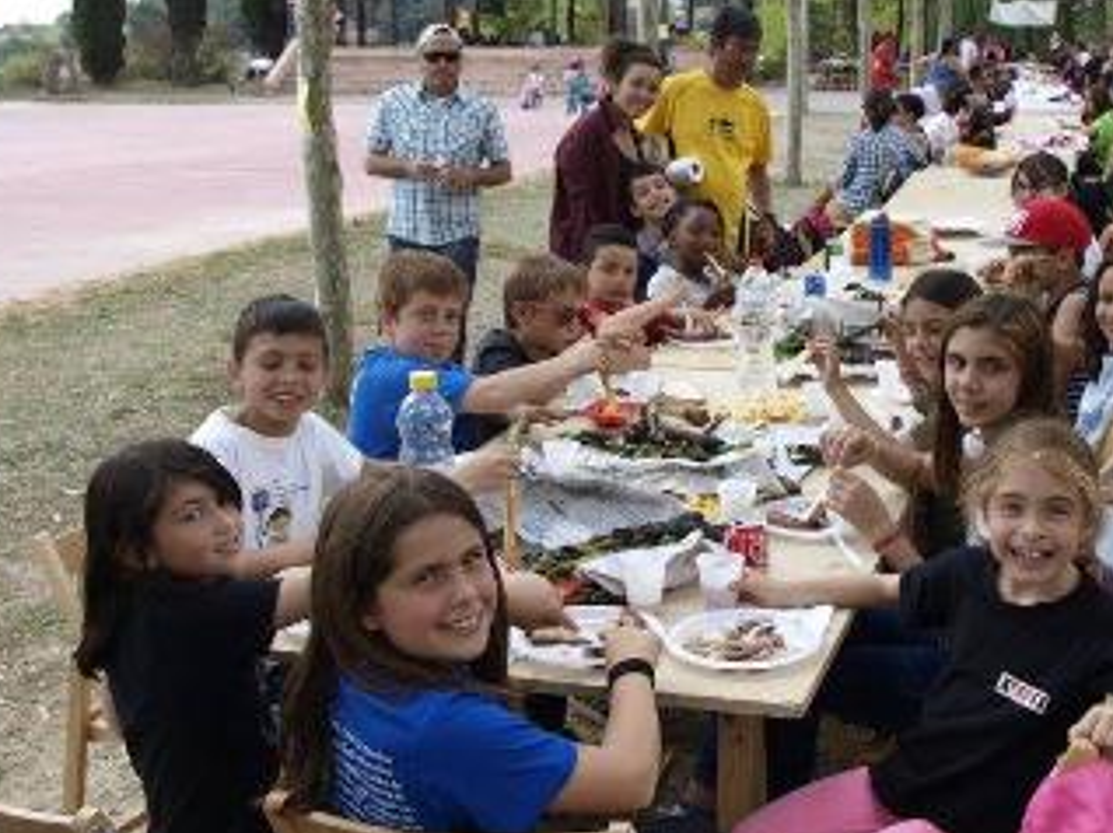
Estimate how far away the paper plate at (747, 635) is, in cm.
298.0
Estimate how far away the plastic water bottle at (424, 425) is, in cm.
382.8
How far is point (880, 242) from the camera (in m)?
7.051
